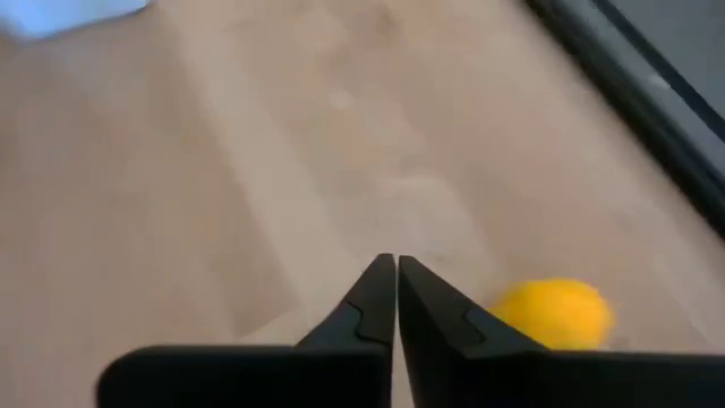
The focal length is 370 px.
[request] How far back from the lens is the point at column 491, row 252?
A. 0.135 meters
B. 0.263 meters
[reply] B
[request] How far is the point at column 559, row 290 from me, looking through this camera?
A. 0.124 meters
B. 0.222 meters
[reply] B
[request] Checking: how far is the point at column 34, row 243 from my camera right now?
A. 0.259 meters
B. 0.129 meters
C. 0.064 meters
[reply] A
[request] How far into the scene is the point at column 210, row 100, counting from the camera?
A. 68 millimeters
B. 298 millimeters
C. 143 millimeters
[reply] B
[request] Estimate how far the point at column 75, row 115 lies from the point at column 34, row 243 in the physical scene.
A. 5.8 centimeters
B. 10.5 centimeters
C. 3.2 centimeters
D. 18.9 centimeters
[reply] B
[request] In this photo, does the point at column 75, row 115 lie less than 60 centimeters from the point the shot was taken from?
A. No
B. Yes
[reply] B
